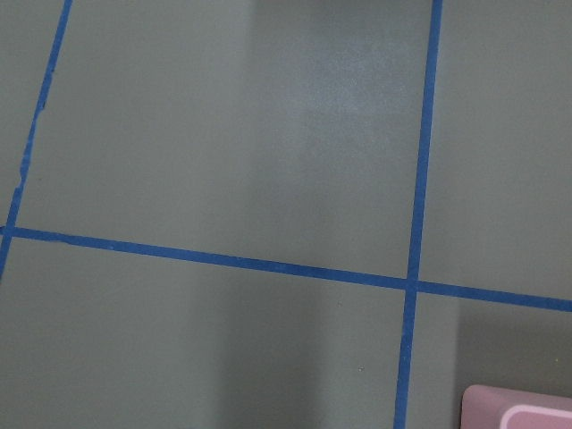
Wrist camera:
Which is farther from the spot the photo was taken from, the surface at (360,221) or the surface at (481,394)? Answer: The surface at (360,221)
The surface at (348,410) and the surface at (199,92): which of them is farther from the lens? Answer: The surface at (199,92)
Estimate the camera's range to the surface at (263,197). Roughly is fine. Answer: ~16 inches
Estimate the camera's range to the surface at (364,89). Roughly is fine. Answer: ~16 inches
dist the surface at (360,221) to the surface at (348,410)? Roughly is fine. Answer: ~7 inches
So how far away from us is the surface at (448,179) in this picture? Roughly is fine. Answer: ~15 inches
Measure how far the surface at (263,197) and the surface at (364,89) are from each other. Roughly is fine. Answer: ~6 inches
